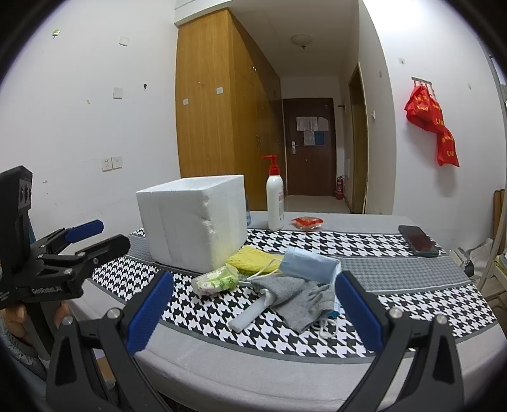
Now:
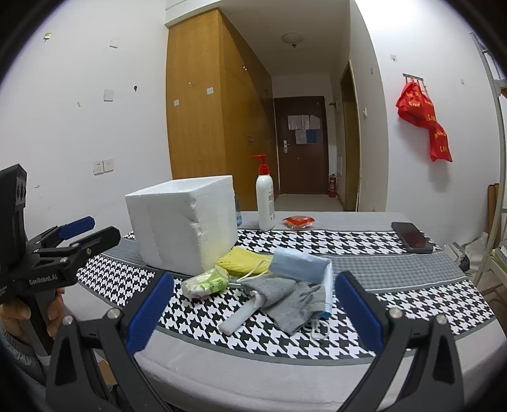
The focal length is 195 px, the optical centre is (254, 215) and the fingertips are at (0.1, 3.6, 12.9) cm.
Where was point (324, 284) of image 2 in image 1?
[333, 283]
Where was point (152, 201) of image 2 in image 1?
[163, 198]
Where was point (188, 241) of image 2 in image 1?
[199, 239]
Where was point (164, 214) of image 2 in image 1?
[175, 211]
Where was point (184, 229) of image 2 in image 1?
[195, 227]
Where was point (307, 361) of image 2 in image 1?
[315, 358]
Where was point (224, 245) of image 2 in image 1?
[233, 244]
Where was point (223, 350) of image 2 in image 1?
[233, 347]
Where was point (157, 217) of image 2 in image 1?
[169, 215]
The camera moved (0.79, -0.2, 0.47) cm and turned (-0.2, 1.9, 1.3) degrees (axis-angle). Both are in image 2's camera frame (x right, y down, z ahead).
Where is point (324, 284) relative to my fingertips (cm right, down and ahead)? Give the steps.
In image 1: (333, 283)
Lens distortion: too large to triangulate
Depth by eye ≈ 23.3 cm
Right of the camera ≈ 9.2 cm
Down from the camera ≈ 9.0 cm
From the fingertips = (right, down, depth) − fingertips = (9.2, 9.0, 23.3) − (0.1, 3.6, 12.9) = (9.1, 5.4, 10.4) cm
Between the fingers? no
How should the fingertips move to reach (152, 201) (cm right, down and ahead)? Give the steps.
In image 1: (163, 198)
Lens distortion: too large to triangulate
Depth by eye ≈ 29.9 cm
Right of the camera ≈ -17.4 cm
Down from the camera ≈ -2.5 cm
From the fingertips = (right, down, depth) − fingertips = (-17.4, -2.5, 29.9) − (0.1, 3.6, 12.9) = (-17.5, -6.1, 17.0) cm
Between the fingers? no
